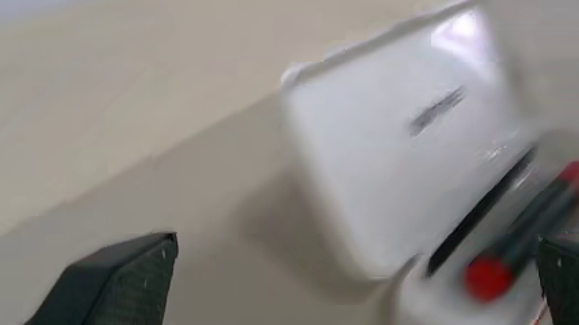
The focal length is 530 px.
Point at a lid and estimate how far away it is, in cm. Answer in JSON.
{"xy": [409, 124], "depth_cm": 25.7}
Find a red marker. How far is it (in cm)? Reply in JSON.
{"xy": [495, 269], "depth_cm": 22.2}
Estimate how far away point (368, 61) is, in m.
0.244
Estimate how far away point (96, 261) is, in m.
0.078
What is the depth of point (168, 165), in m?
0.329
